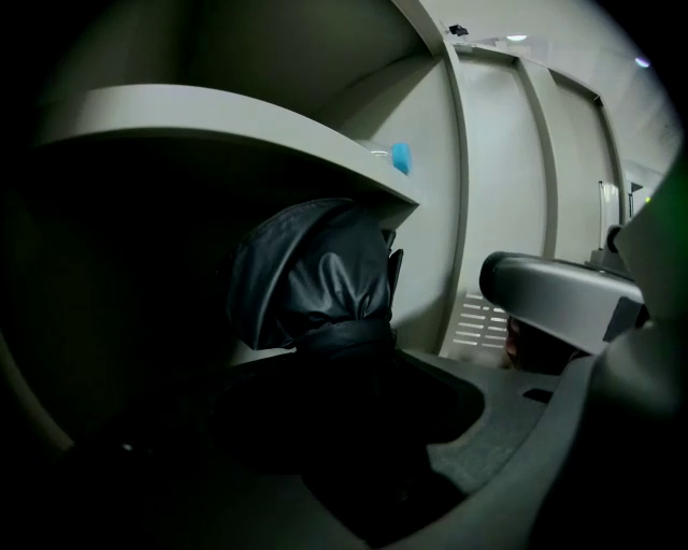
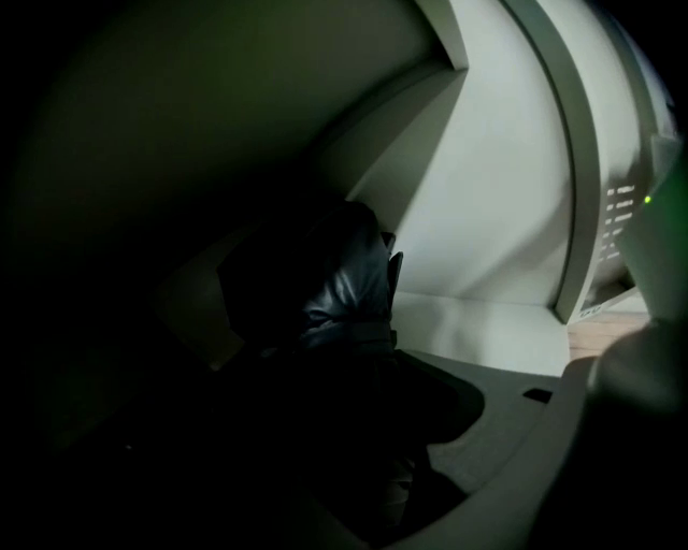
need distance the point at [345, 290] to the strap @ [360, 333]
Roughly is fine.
The distance is about 1 inch.
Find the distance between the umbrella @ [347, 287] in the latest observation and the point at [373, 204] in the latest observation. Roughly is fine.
That's roughly 4 inches.
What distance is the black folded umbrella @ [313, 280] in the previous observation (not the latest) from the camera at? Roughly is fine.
About 4 inches from the camera.
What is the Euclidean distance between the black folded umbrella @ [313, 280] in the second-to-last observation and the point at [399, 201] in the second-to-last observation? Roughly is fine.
I get 6 inches.
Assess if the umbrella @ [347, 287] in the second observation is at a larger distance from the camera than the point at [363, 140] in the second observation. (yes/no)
No
